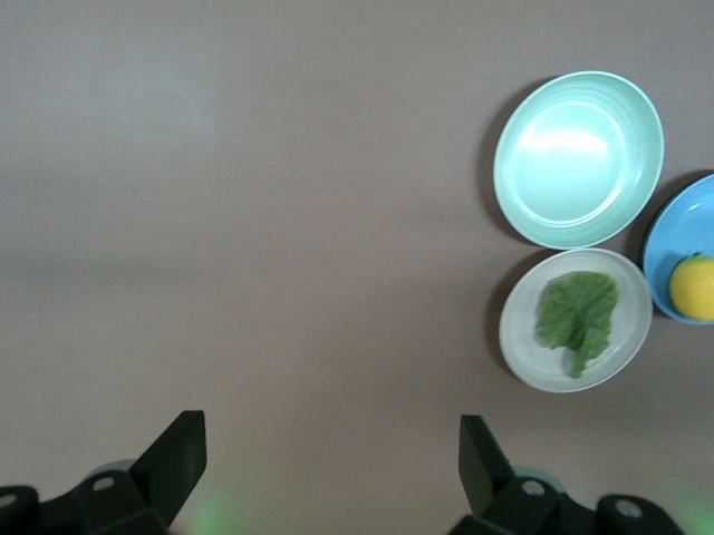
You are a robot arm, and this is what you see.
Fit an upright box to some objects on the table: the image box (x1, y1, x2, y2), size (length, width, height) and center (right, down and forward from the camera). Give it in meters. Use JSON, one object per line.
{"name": "mint green plate", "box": [494, 71, 664, 250], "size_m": [0.193, 0.191, 0.023], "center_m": [0.255, -0.121, 0.503]}
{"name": "white plate", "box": [500, 249, 653, 392], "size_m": [0.196, 0.187, 0.020], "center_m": [0.282, 0.072, 0.559]}

